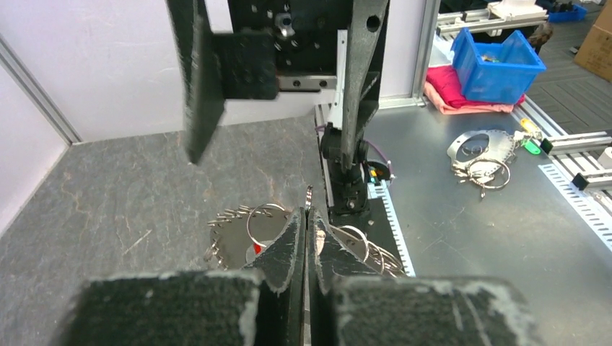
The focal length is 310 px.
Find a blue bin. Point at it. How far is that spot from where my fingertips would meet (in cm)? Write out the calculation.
Where the fingertips would meet: at (306, 213), depth: about 14.9 cm
Blue bin: at (496, 82), depth: about 77.3 cm
Forward = object depth - fingertip depth = 77.3 - 14.9 = 62.4 cm
Right of the fingertips: about 46.5 cm
Down from the fingertips: about -24.8 cm
Distance = sqrt(forward^2 + right^2 + down^2) = sqrt(62.4^2 + 46.5^2 + (-24.8)^2) = 81.7 cm
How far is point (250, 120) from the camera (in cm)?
91.5
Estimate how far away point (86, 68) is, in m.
0.79
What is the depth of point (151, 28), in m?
0.73
